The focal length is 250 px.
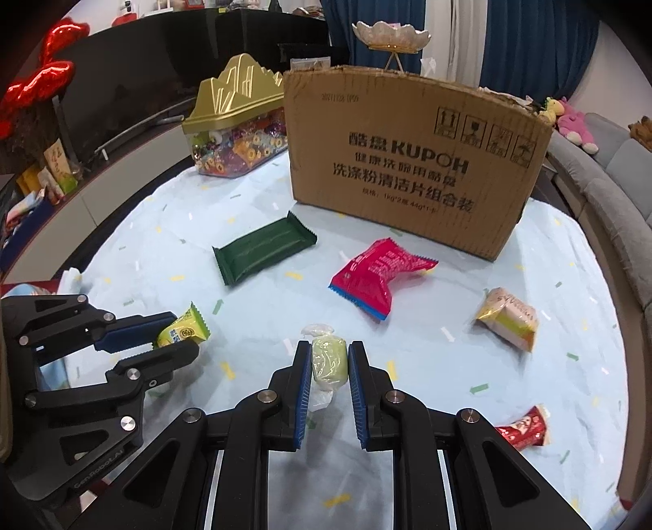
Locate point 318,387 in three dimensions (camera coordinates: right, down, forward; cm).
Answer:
(-0.5, 5.1, 11.2)

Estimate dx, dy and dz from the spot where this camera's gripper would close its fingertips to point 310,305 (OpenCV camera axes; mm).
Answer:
(-16, -18, 62)

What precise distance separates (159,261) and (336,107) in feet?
0.76

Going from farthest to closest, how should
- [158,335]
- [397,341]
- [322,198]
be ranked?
[322,198] > [397,341] > [158,335]

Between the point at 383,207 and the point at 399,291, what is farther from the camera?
the point at 383,207

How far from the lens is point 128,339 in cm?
10.8

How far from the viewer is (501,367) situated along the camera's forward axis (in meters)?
0.15

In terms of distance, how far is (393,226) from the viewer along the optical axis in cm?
24.5

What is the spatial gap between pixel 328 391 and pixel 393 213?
179mm

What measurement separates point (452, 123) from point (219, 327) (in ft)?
0.77

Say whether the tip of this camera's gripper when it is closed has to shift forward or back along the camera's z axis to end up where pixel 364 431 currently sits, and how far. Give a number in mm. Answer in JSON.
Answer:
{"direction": "back", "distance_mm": 59}

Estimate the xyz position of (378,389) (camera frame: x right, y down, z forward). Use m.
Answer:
(0.018, 0.040, 0.085)

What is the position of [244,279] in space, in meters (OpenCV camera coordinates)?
(-0.073, -0.001, 0.208)

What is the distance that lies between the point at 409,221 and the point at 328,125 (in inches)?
4.64

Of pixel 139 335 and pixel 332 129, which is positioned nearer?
pixel 139 335

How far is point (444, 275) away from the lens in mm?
207

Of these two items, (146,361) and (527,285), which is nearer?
(146,361)

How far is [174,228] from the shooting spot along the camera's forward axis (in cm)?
26.2

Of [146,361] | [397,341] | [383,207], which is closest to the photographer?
[146,361]

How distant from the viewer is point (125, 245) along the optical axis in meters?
0.25

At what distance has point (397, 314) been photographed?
18.4 cm

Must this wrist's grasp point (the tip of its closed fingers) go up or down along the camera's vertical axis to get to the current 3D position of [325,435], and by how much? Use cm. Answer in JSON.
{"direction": "down", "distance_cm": 5.6}

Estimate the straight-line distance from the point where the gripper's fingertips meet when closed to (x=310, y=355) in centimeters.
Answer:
2.0

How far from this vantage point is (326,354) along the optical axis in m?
0.12

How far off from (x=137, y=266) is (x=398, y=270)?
272 millimetres

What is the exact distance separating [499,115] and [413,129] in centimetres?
7.1

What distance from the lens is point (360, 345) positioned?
0.12m
